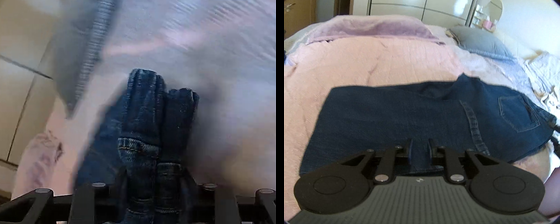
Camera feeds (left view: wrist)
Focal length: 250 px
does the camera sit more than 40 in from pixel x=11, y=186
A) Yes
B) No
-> A)
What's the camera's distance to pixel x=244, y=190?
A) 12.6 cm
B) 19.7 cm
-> A)
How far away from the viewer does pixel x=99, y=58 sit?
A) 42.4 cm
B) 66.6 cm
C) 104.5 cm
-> B)
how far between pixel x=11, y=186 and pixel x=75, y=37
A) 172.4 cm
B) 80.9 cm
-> A)
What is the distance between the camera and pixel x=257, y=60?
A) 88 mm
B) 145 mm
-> B)
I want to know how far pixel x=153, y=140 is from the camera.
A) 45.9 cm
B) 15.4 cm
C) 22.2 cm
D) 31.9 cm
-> B)
